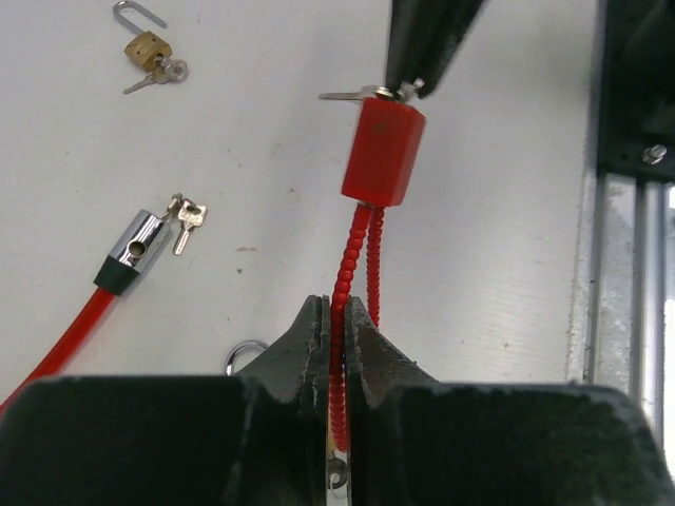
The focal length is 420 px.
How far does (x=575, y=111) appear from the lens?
0.335 metres

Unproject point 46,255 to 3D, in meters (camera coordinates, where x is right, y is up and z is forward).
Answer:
(-0.216, 0.001, 0.304)

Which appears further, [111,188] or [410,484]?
[111,188]

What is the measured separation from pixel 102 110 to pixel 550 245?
0.372 metres

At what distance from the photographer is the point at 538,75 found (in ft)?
1.137

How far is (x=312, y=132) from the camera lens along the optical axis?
0.333m

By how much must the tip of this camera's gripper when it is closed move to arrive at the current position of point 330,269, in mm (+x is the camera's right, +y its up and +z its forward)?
(-5, 9, 147)

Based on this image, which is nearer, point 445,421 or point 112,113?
point 445,421

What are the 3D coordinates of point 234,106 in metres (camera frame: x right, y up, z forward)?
(-0.086, 0.125, 0.342)

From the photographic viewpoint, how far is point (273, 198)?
12.39 inches

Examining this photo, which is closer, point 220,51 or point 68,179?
point 68,179

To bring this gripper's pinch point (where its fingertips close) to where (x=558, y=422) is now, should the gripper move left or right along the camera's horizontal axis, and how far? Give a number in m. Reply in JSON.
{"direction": "right", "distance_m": 0.017}

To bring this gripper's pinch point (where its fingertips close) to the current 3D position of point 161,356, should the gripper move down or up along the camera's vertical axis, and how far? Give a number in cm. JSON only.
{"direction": "down", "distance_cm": 5.0}

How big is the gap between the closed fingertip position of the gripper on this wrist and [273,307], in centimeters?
14.7

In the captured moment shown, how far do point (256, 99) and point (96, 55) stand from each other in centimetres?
15.5

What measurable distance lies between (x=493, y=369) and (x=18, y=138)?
409 millimetres

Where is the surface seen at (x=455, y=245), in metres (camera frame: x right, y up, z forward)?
(0.085, 0.009, 0.300)

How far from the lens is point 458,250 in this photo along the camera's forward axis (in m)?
0.299

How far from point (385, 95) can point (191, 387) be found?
0.118m

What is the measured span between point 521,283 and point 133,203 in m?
0.294

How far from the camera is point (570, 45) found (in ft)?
1.168

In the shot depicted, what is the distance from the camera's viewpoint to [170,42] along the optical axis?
1.197ft

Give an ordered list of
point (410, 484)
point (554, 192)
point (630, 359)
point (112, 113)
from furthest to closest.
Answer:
1. point (112, 113)
2. point (554, 192)
3. point (630, 359)
4. point (410, 484)

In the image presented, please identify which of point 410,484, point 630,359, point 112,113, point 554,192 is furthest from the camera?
point 112,113

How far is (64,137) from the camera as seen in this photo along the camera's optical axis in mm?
336

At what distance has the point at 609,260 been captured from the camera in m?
0.297

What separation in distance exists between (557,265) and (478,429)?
301mm
